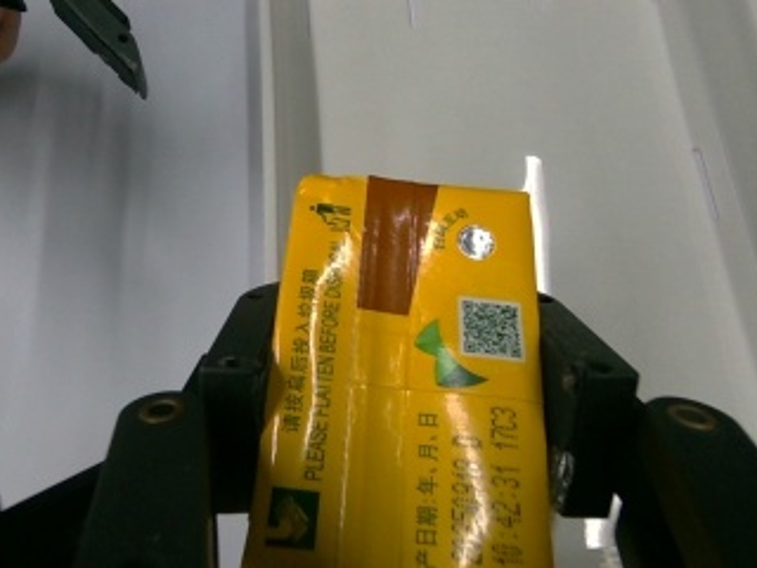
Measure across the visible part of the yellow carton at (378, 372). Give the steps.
Real size ~ 3.9 cm
Endpoints: (273, 372), (538, 372)
Apparent size = 538 - 273 = 265 px
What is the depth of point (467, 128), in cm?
24.7
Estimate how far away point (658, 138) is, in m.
0.236
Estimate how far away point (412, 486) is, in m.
0.068
